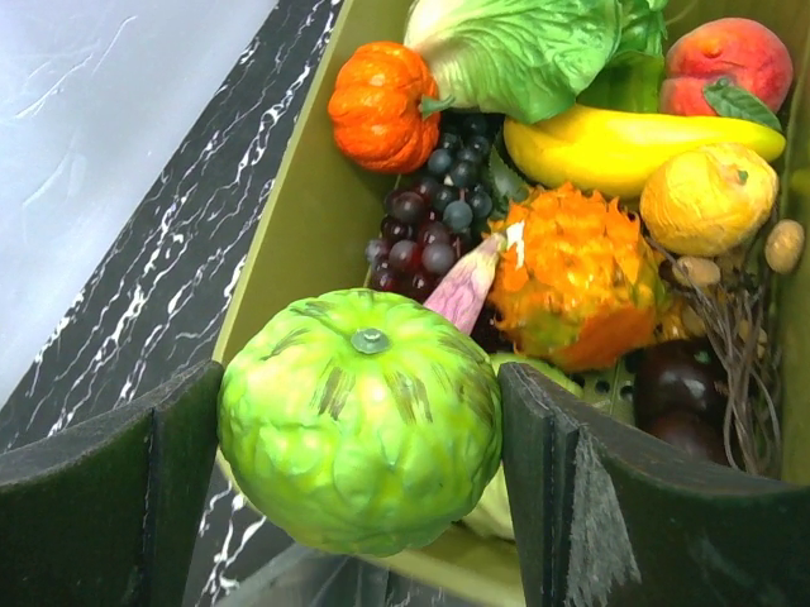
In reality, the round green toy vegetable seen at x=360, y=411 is 6.5 centimeters wide.
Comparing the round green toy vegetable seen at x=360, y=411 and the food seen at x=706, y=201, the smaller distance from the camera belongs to the round green toy vegetable.
